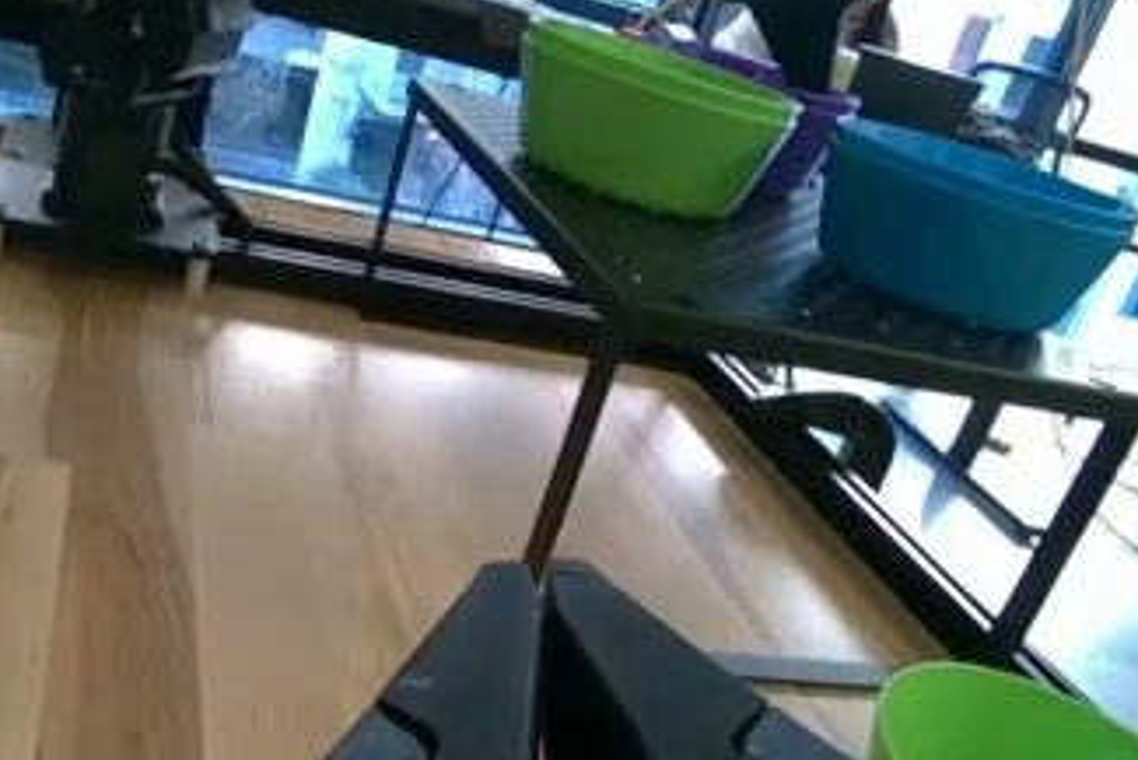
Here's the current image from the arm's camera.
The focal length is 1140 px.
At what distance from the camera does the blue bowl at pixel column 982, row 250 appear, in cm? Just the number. 41.1
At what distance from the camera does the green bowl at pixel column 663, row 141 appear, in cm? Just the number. 43.9
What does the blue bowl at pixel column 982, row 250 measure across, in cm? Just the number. 5.2
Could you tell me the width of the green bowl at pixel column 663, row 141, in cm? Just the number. 5.2
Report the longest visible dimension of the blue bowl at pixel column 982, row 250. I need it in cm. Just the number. 10.1
